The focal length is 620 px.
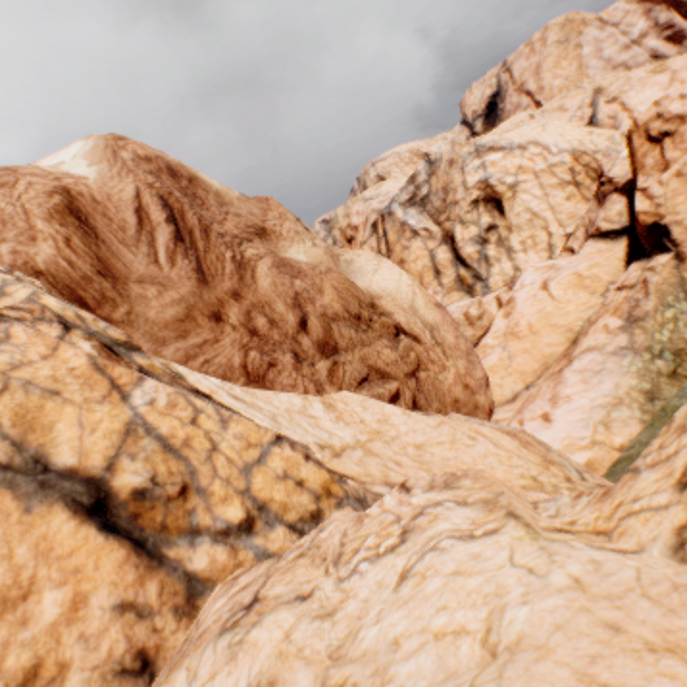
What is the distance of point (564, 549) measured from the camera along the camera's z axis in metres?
4.16

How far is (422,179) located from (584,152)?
37.1 ft

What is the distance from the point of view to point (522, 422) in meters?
19.8

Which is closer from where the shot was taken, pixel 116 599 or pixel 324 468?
pixel 116 599

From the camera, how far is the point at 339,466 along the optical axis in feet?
37.3

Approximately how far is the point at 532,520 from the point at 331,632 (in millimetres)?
1655

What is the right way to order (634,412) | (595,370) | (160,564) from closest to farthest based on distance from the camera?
(160,564), (634,412), (595,370)

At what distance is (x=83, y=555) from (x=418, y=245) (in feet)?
117

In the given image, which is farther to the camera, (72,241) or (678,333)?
(678,333)

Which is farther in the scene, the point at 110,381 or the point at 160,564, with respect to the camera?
the point at 110,381

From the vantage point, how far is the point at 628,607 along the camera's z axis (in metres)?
3.52

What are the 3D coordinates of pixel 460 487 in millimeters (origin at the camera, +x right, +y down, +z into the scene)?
(979, 1168, 5267)

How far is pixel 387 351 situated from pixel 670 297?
10.1 meters

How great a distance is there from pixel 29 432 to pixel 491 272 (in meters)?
33.3

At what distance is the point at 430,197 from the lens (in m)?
42.0

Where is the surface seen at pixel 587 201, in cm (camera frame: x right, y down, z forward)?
(1446, -855, 3558)

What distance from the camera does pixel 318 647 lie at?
14.6 ft

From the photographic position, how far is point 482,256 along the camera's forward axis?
121 ft

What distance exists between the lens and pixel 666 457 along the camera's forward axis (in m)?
4.80

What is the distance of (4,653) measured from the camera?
5.29m

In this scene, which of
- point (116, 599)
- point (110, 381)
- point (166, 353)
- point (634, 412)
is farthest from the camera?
point (634, 412)

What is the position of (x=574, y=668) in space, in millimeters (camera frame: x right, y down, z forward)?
(1127, 1561, 3174)

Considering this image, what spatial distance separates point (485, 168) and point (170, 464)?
34694 millimetres
